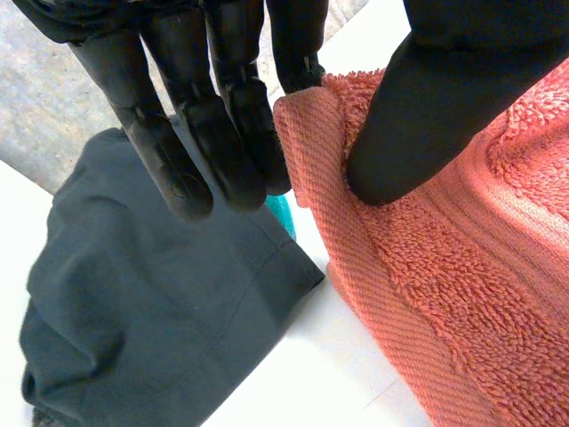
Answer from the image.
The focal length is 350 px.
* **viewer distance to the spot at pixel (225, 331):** 22cm.
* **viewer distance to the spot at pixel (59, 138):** 55cm.
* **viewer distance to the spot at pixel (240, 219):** 24cm.
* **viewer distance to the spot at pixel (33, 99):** 52cm.
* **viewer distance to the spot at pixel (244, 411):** 19cm.
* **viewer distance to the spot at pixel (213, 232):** 24cm.
